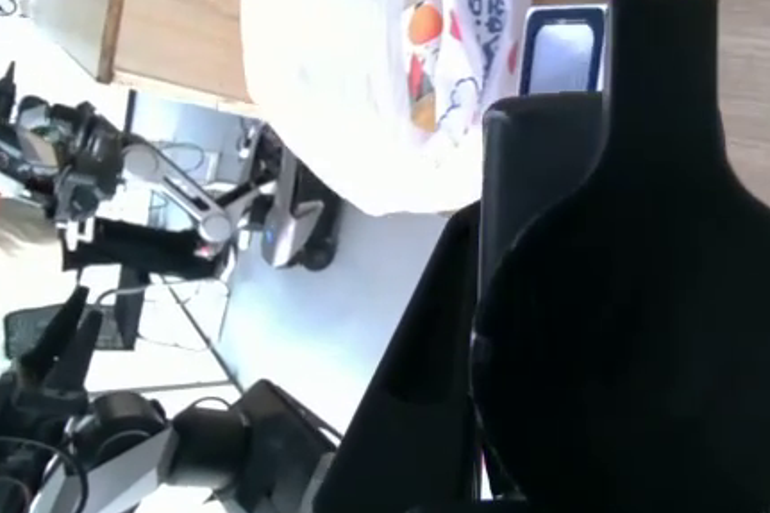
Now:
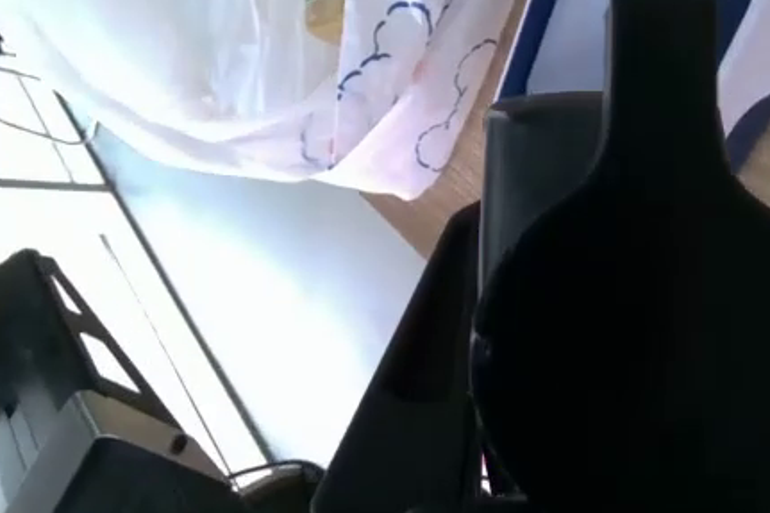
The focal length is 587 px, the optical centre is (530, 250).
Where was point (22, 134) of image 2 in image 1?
[163, 349]
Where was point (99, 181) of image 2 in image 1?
[222, 378]
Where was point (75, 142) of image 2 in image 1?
[203, 349]
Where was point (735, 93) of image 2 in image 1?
hidden
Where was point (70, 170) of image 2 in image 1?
[201, 372]
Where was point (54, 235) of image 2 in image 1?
hidden
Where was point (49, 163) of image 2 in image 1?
[184, 369]
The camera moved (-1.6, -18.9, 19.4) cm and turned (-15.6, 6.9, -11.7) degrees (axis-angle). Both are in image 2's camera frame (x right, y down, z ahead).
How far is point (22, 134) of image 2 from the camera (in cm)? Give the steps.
Same point in image 1: (163, 349)
Lens distortion: small
Without the rotation = (163, 349) rotated by (15.6, -6.9, 11.7) degrees = (55, 99)
Shift in y = 99 − 134 = -35 px
Pixels from centre = 99 − 250 = -151 px
Depth = (focal length × move down − pixels from centre × move ahead) / shift = (587 × (-18.9) − (-151) × 19.4) / (-35) = (-11094.3 − (-2929.4)) / (-35) = -8164.9 / (-35) = 233.3 cm
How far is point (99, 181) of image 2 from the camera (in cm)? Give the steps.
Same point in image 1: (222, 378)
Lens distortion: small
Without the rotation = (222, 378) rotated by (15.6, -6.9, 11.7) degrees = (124, 144)
Shift in y = 144 − 181 = -37 px
Pixels from centre = 144 − 250 = -106 px
Depth = (focal length × move down − pixels from centre × move ahead) / shift = (587 × (-18.9) − (-106) × 19.4) / (-37) = (-11094.3 − (-2056.4)) / (-37) = -9037.9 / (-37) = 244.3 cm
